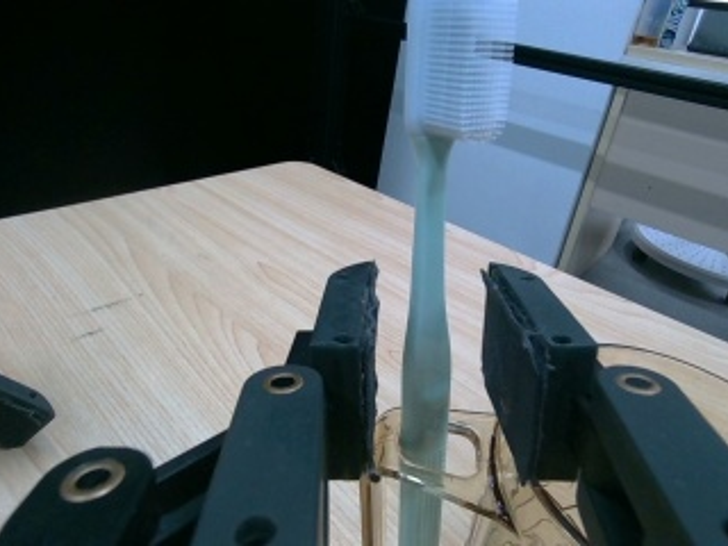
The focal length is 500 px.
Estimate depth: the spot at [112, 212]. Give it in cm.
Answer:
40 cm.
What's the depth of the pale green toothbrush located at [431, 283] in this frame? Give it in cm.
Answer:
10 cm.
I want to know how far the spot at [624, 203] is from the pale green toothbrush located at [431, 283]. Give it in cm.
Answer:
144 cm.
